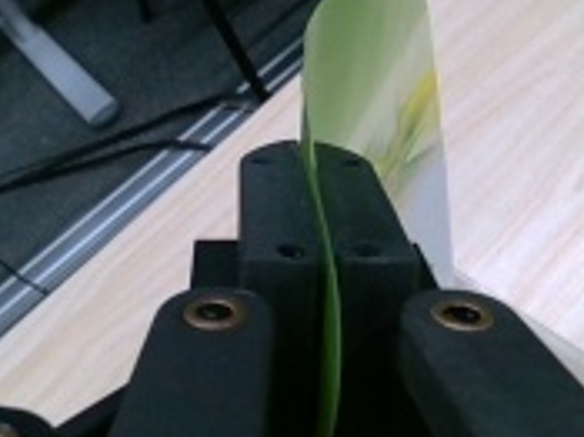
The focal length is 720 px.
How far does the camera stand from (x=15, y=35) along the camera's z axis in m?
1.557

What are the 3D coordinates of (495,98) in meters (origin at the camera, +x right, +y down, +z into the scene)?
(0.106, -0.063, 0.384)

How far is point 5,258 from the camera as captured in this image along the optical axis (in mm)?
1278

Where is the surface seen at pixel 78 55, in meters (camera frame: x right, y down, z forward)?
(-0.464, -0.355, 1.535)

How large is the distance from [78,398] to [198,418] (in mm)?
314

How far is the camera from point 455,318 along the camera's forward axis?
0.080m

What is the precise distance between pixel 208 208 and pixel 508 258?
6.22 inches

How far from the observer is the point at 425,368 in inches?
2.81

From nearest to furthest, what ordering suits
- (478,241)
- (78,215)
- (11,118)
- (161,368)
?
(161,368), (478,241), (78,215), (11,118)

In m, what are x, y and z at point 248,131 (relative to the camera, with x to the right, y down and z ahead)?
(-0.026, -0.050, 0.419)

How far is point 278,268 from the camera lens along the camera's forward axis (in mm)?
86

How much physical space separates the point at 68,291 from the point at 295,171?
0.305 meters

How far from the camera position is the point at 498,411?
0.209 ft

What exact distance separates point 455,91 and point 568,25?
72mm

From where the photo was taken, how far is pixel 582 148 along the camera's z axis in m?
0.354

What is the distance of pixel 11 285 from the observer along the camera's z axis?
4.077 ft

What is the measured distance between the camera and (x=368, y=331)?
8.5 cm

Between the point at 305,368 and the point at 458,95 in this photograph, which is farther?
the point at 458,95

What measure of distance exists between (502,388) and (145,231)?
346 millimetres

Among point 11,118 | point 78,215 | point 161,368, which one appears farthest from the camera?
point 11,118

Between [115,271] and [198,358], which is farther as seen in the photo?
[115,271]

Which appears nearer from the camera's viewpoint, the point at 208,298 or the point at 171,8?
the point at 208,298

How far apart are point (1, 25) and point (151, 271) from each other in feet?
4.610
